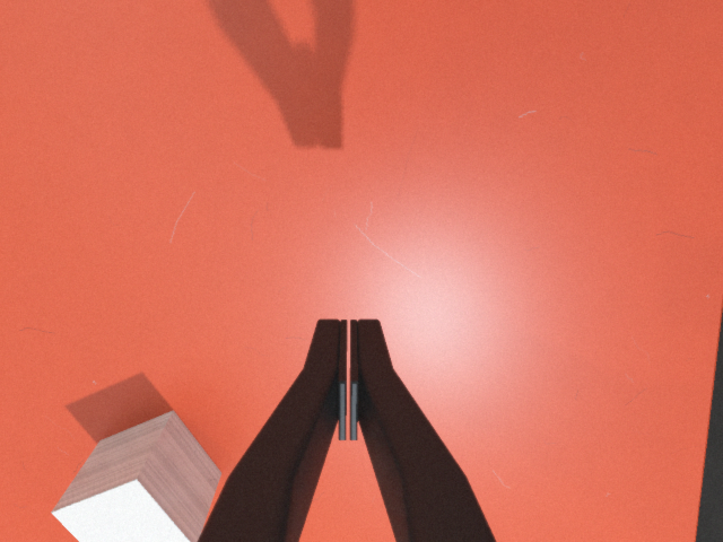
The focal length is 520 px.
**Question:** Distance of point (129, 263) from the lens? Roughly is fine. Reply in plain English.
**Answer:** The picture puts point (129, 263) at a depth of 22 cm.

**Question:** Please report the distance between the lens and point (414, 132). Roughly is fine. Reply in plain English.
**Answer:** The estimated depth of point (414, 132) from the camera is 20 cm.

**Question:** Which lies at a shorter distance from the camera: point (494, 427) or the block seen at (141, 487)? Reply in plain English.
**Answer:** Of point (494, 427) and the block seen at (141, 487), nearest the camera position is the block seen at (141, 487).

